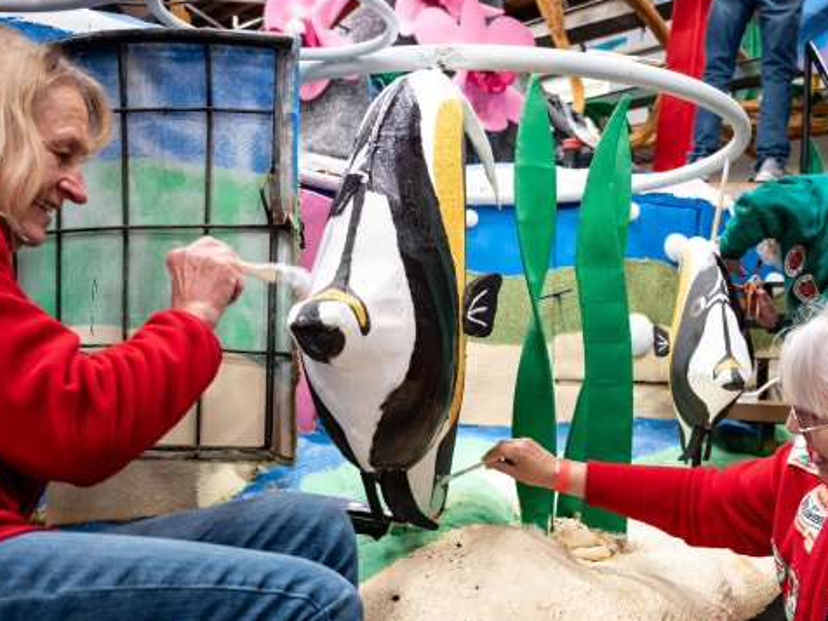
Compare the eyeglasses at pixel column 823, row 427 with the white curved tube at pixel column 548, row 65: which one is closer to the camera?
eyeglasses
